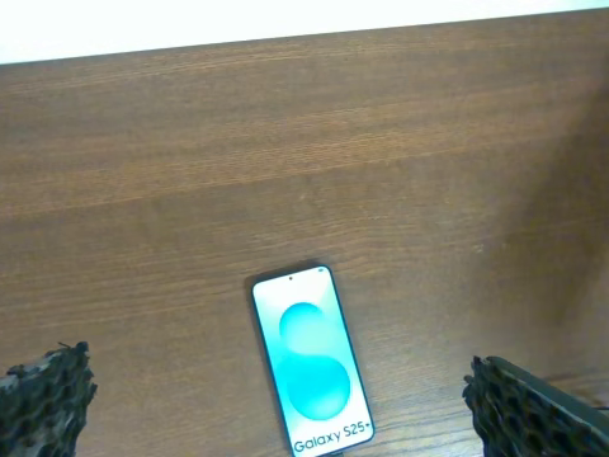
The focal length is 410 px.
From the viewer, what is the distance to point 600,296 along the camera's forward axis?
0.430 m

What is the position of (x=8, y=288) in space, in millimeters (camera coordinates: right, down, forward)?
(-256, 52, 342)

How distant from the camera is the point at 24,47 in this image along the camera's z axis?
361mm

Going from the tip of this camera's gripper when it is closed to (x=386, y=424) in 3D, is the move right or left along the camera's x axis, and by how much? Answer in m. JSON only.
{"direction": "right", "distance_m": 0.078}

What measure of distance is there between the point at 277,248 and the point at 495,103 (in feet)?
0.937

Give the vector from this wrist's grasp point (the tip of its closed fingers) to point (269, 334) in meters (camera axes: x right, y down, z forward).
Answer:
(-0.026, 0.059, 0.267)

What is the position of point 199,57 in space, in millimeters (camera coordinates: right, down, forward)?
(-105, -171, 407)

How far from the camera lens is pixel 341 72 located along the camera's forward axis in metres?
0.428

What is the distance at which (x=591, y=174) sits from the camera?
45.4 cm

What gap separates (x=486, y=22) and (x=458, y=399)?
404 mm

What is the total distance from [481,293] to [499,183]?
11.7 centimetres

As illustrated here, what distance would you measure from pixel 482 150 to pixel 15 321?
1.549ft

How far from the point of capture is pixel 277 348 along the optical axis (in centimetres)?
36.1

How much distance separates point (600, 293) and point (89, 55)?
22.22 inches

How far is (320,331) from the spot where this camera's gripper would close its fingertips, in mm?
280

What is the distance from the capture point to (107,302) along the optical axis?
0.353 m

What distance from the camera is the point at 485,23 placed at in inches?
18.43

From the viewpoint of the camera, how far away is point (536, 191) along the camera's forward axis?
440 millimetres

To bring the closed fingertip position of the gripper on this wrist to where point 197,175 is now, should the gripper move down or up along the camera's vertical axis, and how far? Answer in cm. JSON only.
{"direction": "up", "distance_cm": 8.4}

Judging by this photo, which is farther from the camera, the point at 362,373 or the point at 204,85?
the point at 204,85

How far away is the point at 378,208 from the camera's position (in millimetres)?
408

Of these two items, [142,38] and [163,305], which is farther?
[142,38]

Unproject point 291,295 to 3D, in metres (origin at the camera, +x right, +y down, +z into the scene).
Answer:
(-0.012, 0.060, 0.370)

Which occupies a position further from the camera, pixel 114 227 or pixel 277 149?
pixel 277 149

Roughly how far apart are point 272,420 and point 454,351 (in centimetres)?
18.2
